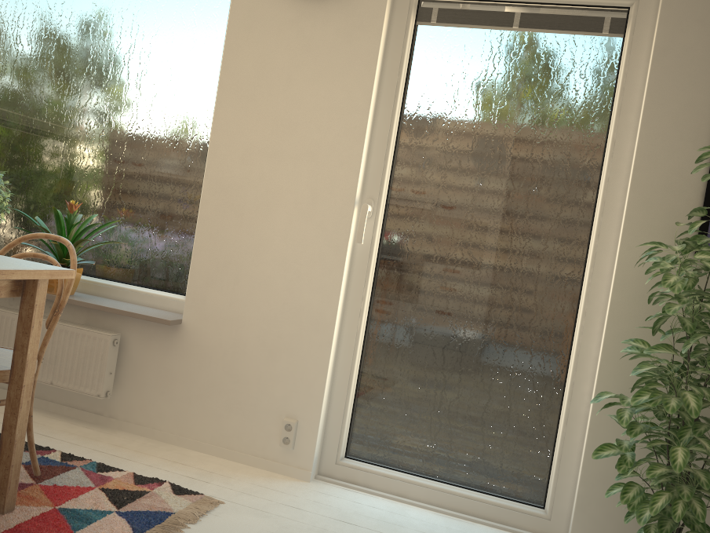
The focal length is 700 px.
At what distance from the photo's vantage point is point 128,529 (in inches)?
82.4

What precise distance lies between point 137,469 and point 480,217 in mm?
1614

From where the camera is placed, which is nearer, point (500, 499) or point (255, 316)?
point (500, 499)

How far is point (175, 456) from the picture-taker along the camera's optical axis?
2804mm

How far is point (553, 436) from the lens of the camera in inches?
103

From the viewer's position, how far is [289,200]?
2.80 m

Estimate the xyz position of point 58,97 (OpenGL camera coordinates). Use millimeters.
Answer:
(-1434, 815, -3329)

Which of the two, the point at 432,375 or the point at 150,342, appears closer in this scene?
the point at 432,375

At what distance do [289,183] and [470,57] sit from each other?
865mm

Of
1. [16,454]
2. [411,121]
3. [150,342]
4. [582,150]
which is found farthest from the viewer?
[150,342]

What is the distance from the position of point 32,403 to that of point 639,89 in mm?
2381

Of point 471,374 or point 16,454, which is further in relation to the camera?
point 471,374

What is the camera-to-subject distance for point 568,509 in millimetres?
2576

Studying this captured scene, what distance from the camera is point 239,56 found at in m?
2.87

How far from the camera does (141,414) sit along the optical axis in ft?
9.80

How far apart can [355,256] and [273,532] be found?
1.09 metres

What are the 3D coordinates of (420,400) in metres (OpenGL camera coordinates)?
(0.26, -0.53, -2.77)

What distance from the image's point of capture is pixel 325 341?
2.75m

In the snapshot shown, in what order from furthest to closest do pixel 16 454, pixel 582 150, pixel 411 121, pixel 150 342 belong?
pixel 150 342 → pixel 411 121 → pixel 582 150 → pixel 16 454

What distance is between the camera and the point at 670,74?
2.41m

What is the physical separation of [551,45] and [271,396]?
1749 millimetres

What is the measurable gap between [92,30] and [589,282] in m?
2.52

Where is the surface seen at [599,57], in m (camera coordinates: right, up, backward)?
(0.91, 0.77, -2.59)
